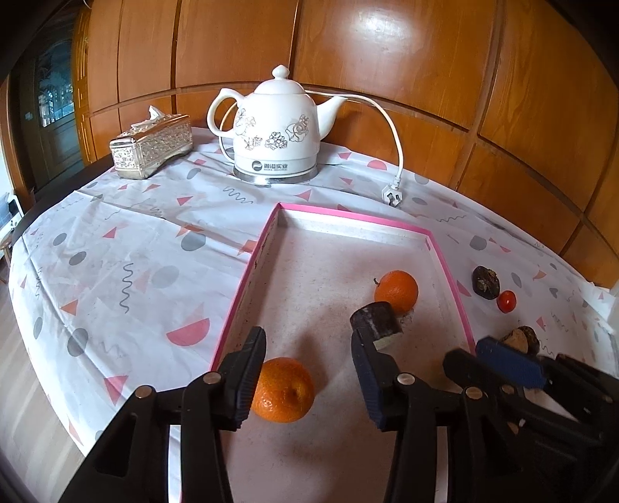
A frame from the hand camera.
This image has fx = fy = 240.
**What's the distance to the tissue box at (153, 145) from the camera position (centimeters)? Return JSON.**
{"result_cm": 34.8}

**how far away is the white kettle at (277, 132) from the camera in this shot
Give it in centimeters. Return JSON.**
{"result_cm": 29.8}

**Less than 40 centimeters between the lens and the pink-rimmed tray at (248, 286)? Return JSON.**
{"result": true}

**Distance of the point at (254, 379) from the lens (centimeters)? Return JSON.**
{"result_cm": 9.1}

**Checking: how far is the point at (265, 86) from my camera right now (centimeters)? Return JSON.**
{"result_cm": 27.9}

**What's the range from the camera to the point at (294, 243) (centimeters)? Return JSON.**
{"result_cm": 25.1}

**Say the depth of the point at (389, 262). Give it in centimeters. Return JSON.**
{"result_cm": 24.6}

